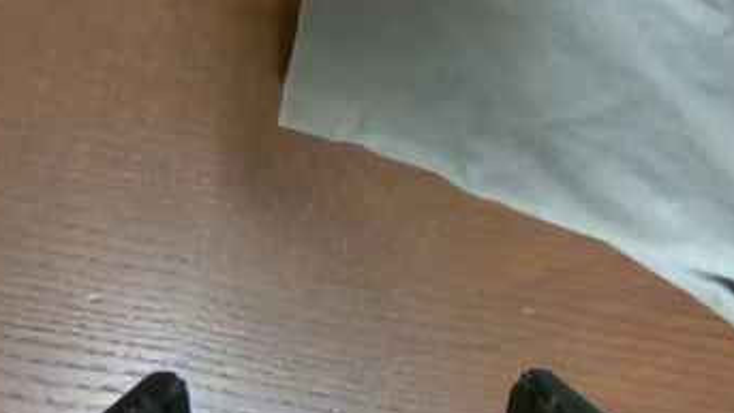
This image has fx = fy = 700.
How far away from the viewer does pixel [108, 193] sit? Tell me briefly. Roughly 209 mm from the viewpoint.
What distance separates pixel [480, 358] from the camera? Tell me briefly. 232 mm, roughly.
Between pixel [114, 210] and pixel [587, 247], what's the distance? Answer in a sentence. My estimate is 153 mm.
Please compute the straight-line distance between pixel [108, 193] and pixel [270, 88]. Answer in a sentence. My estimate is 59 mm.
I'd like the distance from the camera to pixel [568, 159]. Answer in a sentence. The depth is 232 mm.
